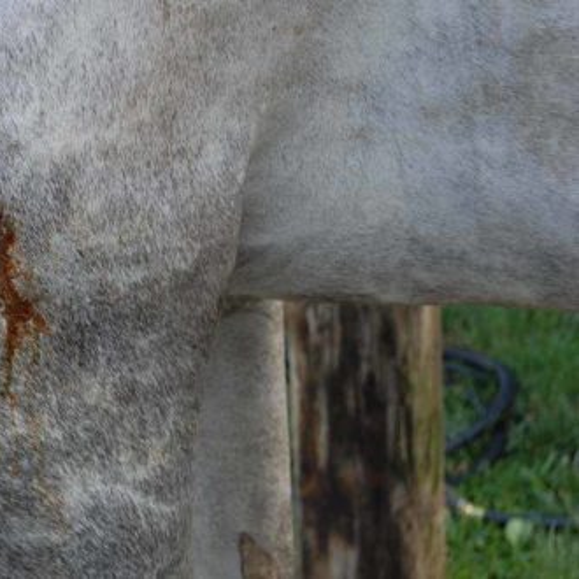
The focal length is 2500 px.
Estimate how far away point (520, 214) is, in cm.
235.8
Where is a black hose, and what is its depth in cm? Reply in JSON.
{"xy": [488, 432], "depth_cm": 394.0}
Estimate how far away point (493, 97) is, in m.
2.33
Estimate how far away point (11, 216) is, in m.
2.32
